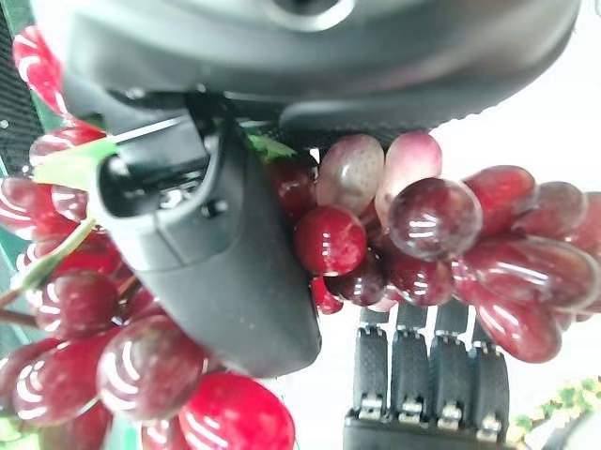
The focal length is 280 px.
[request] What's the camera's distance to the spot at pixel (268, 221), in cm?
[reply] 6.5 cm.
[request] Please estimate how far the spot at pixel (141, 351) lies from the spot at pixel (295, 129). Give it in cm.
[reply] 6.2 cm.
[request] please estimate depth for the spot at pixel (342, 29)
Give it in cm.
[reply] 4.0 cm.
[request] From this vantage point, how far off is the spot at pixel (383, 275), in cm?
[reply] 9.0 cm.
[request] is the camera less than 3 cm away from the spot at pixel (295, 129)
[reply] No.
[request] How far into the scene is the spot at pixel (141, 351), counting from the camera, in cm?
[reply] 6.4 cm.
